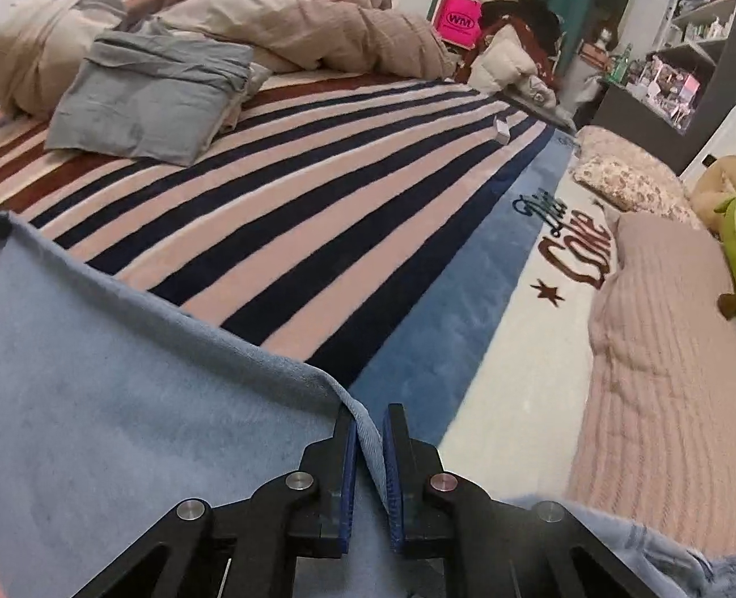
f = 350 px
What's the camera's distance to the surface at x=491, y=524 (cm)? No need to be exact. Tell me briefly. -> Looking through the camera, the surface at x=491, y=524 is about 6 centimeters away.
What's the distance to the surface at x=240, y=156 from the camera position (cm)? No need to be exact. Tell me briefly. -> The camera is separated from the surface at x=240, y=156 by 38 centimeters.
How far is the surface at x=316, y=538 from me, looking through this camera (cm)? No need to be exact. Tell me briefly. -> The camera is separated from the surface at x=316, y=538 by 6 centimeters.
